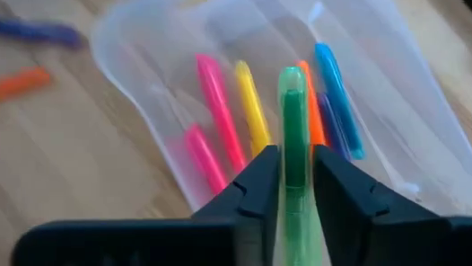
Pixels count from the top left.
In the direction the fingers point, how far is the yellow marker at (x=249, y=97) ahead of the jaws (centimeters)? Around 10 cm.
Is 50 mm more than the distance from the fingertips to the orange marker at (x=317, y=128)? No.
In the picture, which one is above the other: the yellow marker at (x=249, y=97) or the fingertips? The yellow marker at (x=249, y=97).
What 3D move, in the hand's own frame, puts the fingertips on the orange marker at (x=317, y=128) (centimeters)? Right 2 cm, down 3 cm, forward 9 cm.
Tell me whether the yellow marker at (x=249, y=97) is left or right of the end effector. Left.
